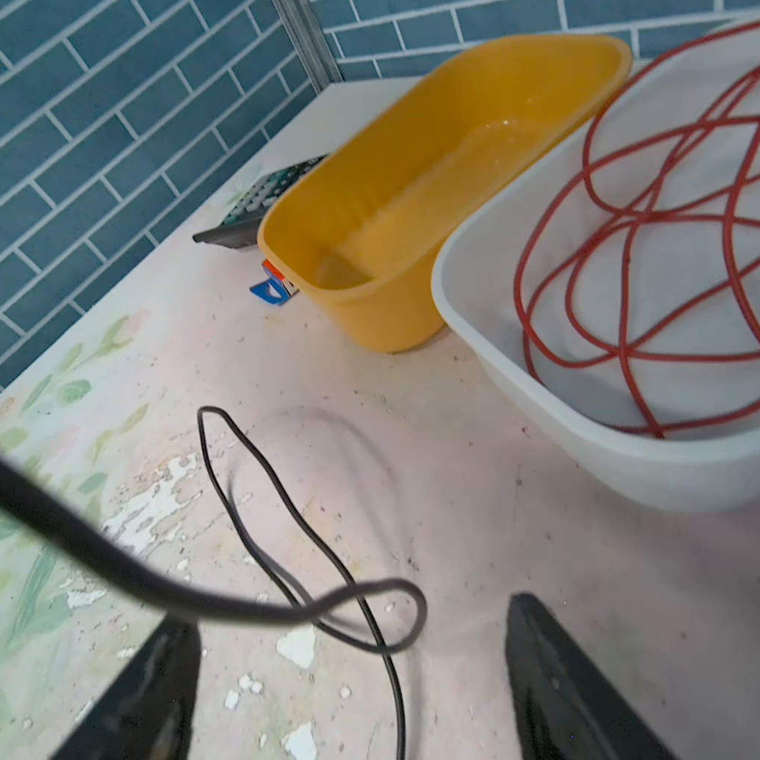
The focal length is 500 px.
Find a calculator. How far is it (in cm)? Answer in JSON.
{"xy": [233, 233], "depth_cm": 47.0}
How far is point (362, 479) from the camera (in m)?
0.27
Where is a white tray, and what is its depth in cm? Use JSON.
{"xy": [712, 468], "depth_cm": 14.7}
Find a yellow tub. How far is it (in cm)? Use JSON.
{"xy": [357, 227], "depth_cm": 41.5}
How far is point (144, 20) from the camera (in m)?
0.59
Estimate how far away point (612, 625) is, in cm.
18.4
